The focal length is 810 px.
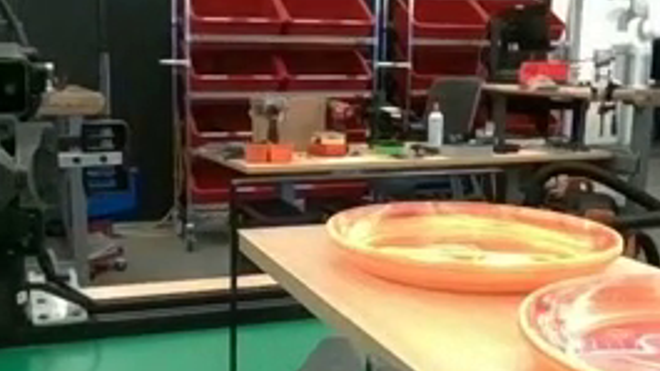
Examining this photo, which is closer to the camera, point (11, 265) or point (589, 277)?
point (589, 277)

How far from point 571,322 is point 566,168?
10.519 ft

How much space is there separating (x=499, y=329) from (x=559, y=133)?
3829mm

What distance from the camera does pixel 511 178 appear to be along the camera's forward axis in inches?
146.16

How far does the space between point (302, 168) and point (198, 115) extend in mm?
1034

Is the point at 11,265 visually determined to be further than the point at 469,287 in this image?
Yes

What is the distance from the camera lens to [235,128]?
12.998ft

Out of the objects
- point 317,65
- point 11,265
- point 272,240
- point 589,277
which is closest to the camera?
point 589,277

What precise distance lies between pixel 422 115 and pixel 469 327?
3.657m

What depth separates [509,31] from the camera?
4.191 m

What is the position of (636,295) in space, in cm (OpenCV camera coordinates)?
(12.7, 4.6, 34.2)

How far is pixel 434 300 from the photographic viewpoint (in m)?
0.377

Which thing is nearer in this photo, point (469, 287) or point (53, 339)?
point (469, 287)

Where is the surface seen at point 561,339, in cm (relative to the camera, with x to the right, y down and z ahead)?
(8.3, 5.6, 29.6)

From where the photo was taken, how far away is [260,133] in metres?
3.439

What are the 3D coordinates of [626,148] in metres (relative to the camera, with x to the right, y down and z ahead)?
(1.323, -0.162, 3.728)

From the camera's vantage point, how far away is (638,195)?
335.1 centimetres

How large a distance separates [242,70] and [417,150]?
1009 millimetres

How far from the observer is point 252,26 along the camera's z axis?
12.915 ft

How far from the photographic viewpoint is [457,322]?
1.139 ft

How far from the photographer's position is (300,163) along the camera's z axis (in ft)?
10.350

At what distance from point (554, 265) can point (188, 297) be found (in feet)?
1.638

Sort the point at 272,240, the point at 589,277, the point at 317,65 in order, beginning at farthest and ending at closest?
1. the point at 317,65
2. the point at 272,240
3. the point at 589,277
